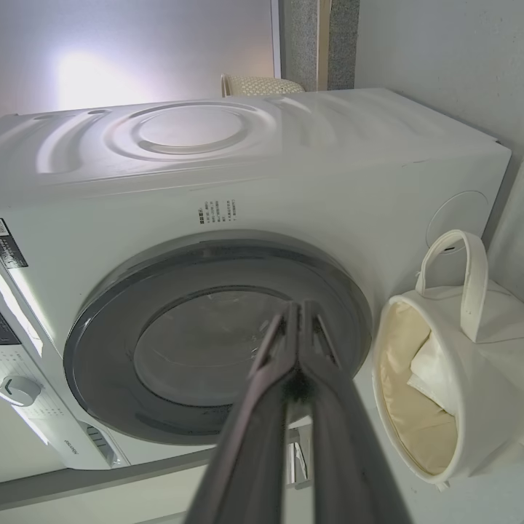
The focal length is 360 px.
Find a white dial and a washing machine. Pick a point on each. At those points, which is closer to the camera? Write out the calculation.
White dial: pixel (20, 390), depth ≈ 50.8 cm
Washing machine: pixel (107, 241), depth ≈ 44.1 cm
Comparison: 44.1 < 50.8
Answer: washing machine
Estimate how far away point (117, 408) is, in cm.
56.9
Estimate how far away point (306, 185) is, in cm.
45.6
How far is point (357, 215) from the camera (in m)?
0.493
